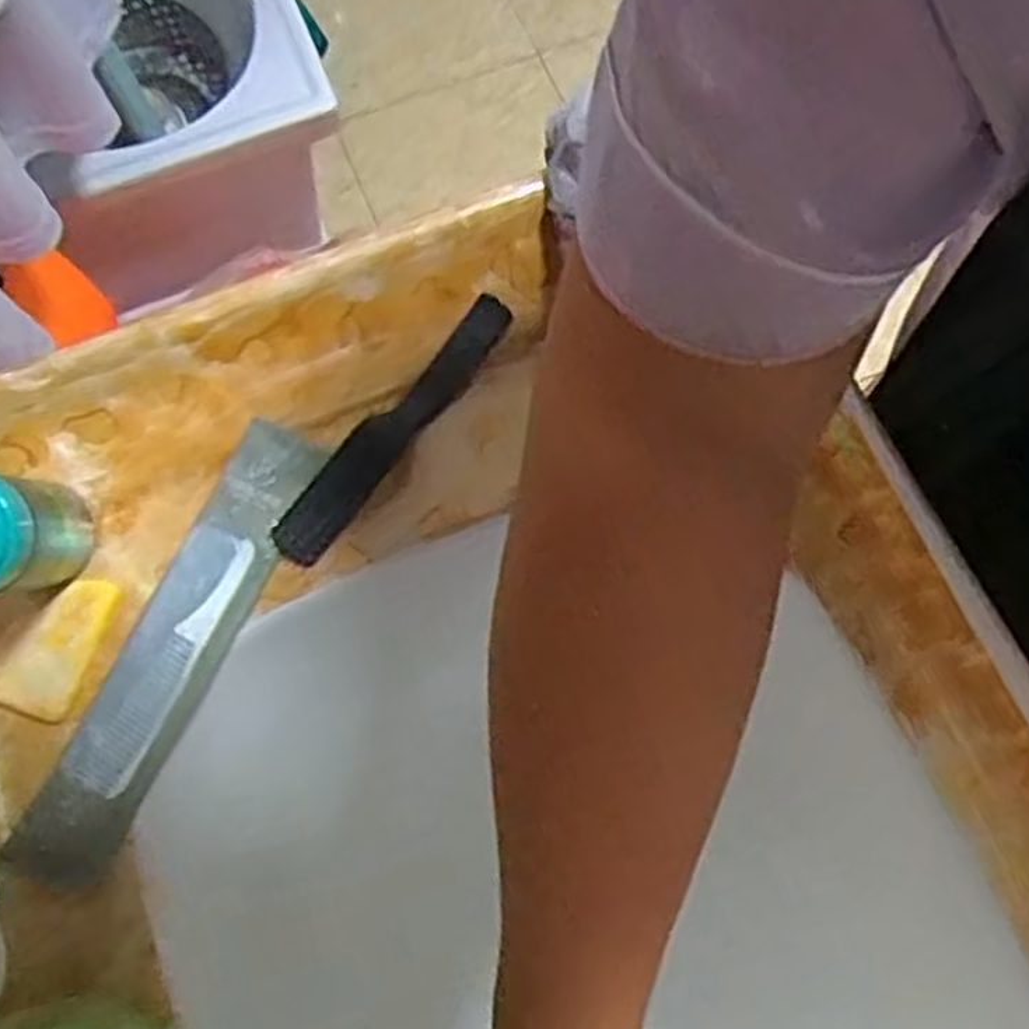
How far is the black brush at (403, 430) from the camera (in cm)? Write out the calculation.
Edge pixels: (503, 301), (281, 559)
True size across the line of sight ≈ 15.8 cm
Size in the image = √((503 − 281)² + (559 − 301)²) = 340 px
Focal length ≈ 1070 px
Distance = focal length × true size ÷ size in the image = 1070 × 15.8 ÷ 340 = 49.7 cm
